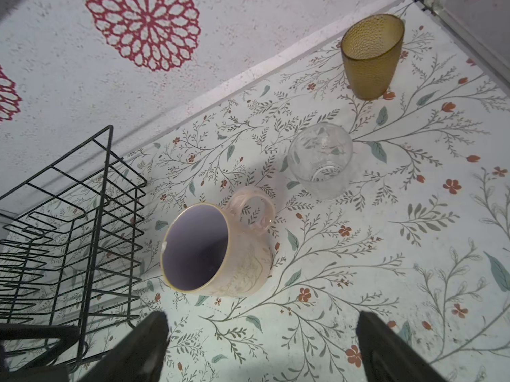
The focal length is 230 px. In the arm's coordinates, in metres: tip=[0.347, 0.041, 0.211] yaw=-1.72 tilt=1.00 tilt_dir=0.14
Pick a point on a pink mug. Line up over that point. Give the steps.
Pink mug: pixel (226, 267)
Spot straight below the gripper: (332, 320)
Error right in the picture: about -0.075 m
Error up in the picture: about 0.043 m
Picture right, in the arm's axes = (cos(yaw), sin(yaw)) = (cos(-1.72), sin(-1.72)) = (-0.149, -0.989)
Picture up, in the arm's axes = (-sin(yaw), cos(yaw)) = (0.989, -0.149)
Move = error right * picture right + error up * picture up = -0.075 * (-0.149, -0.989) + 0.043 * (0.989, -0.149) = (0.054, 0.068) m
Goal = tip + move = (0.347, 0.041) + (0.054, 0.068) = (0.401, 0.109) m
Distance to move = sqrt(0.054^2 + 0.068^2) = 0.087 m
Lined up before the move (within 0.02 m)? 0.087 >= 0.02, so no
